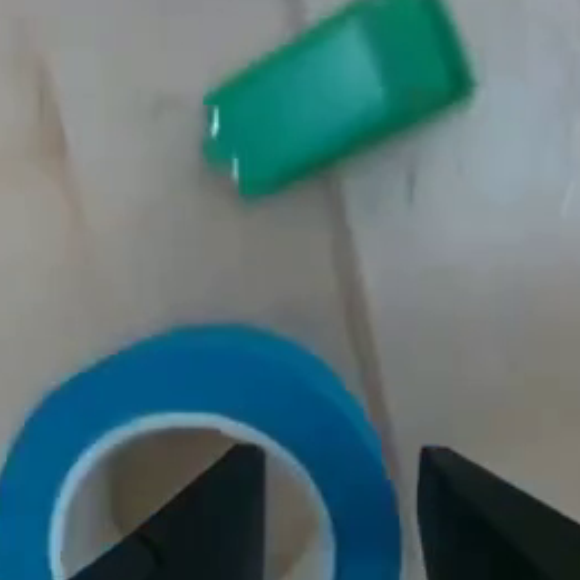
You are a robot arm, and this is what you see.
| the green clip located at x=371, y=70 size along longest axis | 3.9 cm |
| the green clip located at x=371, y=70 width across | 1.7 cm |
| point-to-point distance the green clip located at x=371, y=70–the tape roll located at x=221, y=378 | 4.7 cm |
| camera-to-green clip located at x=371, y=70 distance | 9.6 cm |
